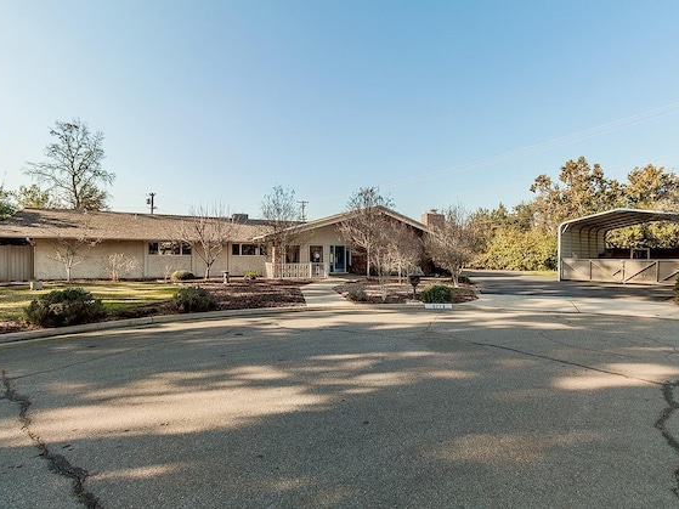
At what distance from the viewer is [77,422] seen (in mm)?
4120

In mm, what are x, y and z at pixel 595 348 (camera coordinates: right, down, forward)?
(4494, 1642, 6919)

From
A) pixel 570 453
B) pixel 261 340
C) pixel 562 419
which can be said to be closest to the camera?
pixel 570 453

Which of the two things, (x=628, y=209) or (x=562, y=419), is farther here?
(x=628, y=209)

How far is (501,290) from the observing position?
17.9m

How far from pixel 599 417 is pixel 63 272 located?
26.6 meters

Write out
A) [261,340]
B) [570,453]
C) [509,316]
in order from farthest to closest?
[509,316], [261,340], [570,453]

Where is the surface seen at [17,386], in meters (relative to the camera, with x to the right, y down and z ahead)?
(-4.06, 1.68, 5.33)

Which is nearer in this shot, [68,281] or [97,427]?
[97,427]

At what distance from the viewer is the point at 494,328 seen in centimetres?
890

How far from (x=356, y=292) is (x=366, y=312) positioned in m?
2.67

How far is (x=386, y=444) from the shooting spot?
3.41m

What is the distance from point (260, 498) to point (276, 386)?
2.43 metres

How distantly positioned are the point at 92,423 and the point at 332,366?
297 centimetres

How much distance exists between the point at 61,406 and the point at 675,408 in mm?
6564

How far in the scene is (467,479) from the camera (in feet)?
9.22

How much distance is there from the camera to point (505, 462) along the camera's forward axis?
304cm

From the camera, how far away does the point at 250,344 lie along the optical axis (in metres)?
7.59

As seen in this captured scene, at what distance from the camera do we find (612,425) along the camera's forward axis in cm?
368

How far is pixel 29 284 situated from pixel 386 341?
62.5ft

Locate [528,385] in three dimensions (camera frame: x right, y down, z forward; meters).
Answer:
(2.32, 1.61, 4.87)

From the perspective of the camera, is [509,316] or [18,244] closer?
[509,316]

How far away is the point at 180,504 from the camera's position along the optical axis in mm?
2630
